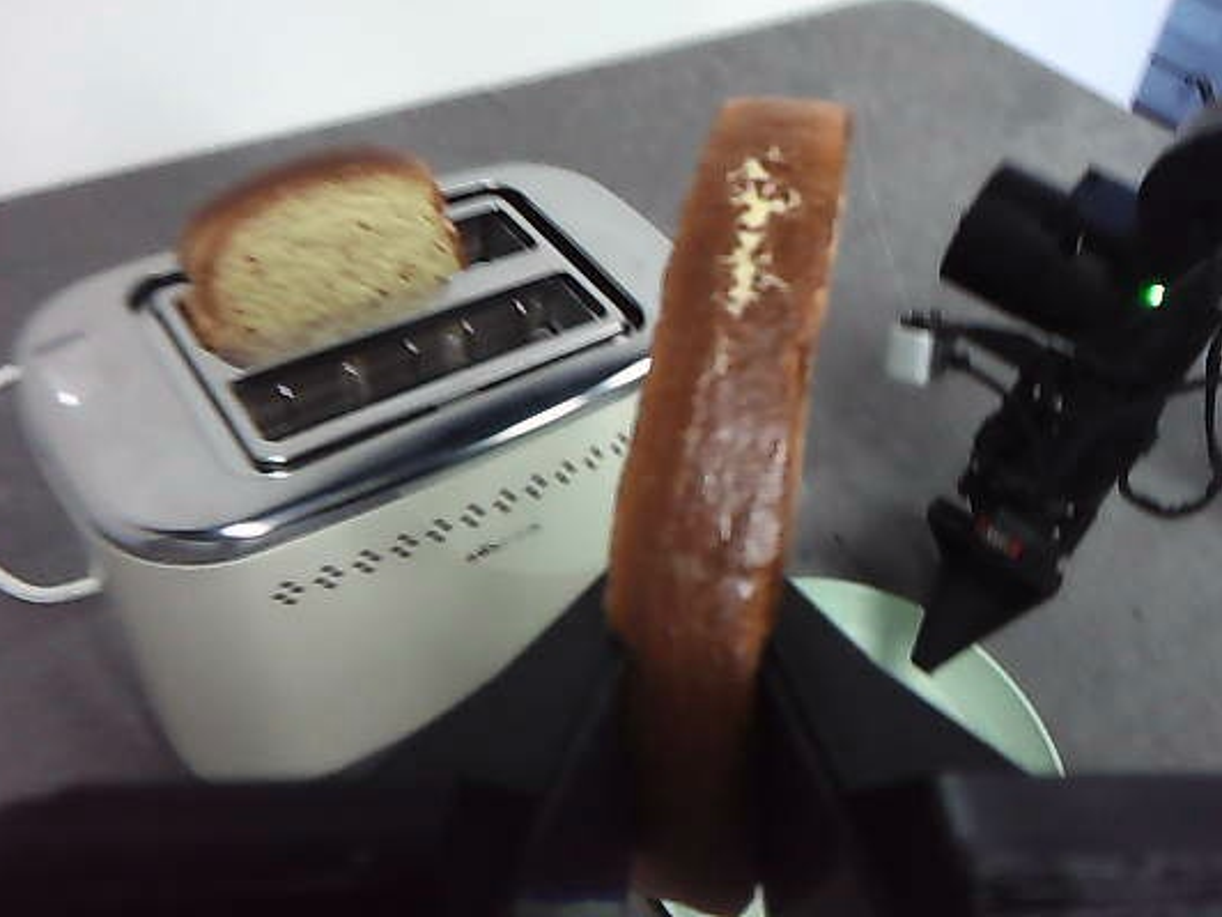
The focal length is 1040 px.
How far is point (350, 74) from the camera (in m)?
0.827
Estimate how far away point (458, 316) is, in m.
0.423
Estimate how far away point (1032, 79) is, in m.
1.072
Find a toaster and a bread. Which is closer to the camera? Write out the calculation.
Toaster: at (334, 532), depth ≈ 35.0 cm
Bread: at (710, 479), depth ≈ 9.5 cm
Comparison: 9.5 < 35.0
Answer: bread
